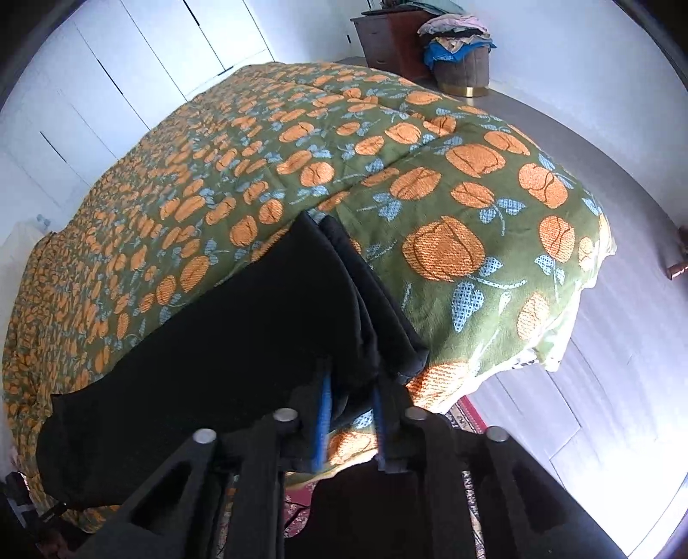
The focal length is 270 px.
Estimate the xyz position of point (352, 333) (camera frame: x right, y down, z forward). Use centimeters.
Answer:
(0.2, 1.7, 12.2)

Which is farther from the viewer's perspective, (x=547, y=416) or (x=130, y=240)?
(x=547, y=416)

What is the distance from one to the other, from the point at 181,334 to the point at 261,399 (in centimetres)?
10.3

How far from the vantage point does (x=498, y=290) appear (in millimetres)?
125

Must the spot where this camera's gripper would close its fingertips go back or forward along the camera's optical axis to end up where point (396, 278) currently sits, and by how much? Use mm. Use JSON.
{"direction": "forward", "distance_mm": 22}

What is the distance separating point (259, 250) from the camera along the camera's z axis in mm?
223

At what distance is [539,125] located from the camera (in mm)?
871

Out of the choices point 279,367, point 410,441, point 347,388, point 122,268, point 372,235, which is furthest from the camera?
point 122,268

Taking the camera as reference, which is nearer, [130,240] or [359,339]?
[359,339]

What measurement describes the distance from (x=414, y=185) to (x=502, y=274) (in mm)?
97

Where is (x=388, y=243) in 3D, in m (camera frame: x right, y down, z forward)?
(0.026, -0.034, 0.168)

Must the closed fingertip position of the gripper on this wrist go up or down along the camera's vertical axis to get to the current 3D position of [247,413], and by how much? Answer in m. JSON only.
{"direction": "down", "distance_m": 0.033}

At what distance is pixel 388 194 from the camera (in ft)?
0.62

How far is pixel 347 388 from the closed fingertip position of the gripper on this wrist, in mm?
16

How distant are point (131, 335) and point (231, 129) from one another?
1.364 feet

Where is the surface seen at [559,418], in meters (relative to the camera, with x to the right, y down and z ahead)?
(0.510, 0.294, 0.435)

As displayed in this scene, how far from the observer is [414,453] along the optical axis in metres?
0.07

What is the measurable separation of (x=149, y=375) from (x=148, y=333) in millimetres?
72

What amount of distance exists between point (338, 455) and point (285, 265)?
12.4 cm

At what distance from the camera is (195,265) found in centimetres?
24.8

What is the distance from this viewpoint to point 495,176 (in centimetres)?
16.6

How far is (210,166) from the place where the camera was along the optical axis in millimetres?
369

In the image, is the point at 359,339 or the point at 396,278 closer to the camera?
the point at 359,339

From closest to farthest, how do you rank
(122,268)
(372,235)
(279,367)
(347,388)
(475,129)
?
(347,388) → (279,367) → (372,235) → (475,129) → (122,268)

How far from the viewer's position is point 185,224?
30.1cm

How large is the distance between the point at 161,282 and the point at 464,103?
443 mm

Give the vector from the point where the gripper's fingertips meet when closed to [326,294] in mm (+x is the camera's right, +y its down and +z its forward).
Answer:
(-13, -38, 13)
